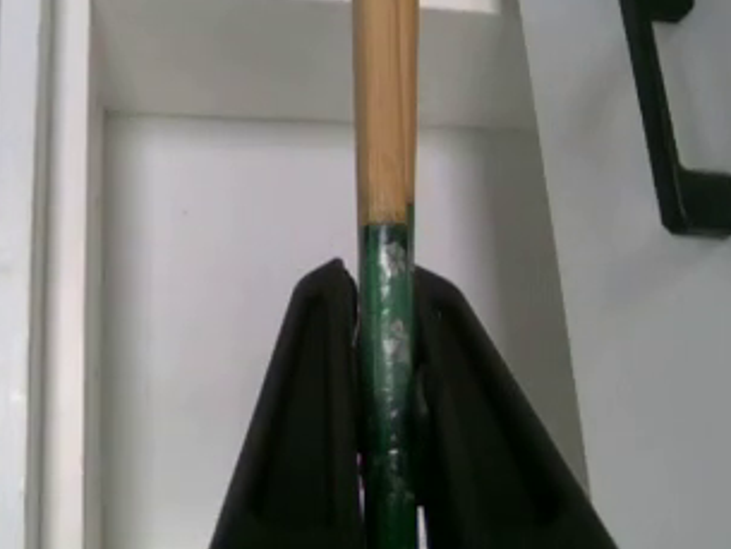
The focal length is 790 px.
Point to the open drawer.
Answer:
[22, 240]

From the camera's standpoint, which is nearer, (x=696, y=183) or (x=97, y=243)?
(x=696, y=183)

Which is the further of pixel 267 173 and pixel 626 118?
pixel 267 173

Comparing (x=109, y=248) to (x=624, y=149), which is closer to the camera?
(x=624, y=149)

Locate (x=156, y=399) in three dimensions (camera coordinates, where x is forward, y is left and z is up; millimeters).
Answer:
(487, 134, -79)

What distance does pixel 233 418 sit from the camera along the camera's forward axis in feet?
1.619

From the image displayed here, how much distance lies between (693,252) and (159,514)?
0.342 meters

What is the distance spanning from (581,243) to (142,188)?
0.297 meters

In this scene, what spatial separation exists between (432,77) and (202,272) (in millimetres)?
200

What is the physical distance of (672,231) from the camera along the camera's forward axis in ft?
0.903

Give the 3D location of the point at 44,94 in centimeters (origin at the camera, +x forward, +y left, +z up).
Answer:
(36.4, 15.3, 8.5)

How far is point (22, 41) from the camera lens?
13.63 inches

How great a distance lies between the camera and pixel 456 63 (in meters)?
0.509

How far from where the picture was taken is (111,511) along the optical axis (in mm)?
462

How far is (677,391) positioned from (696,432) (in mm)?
17

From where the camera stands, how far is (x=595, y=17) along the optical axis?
0.353 metres

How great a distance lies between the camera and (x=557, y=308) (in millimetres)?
563

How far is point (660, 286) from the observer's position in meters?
0.309
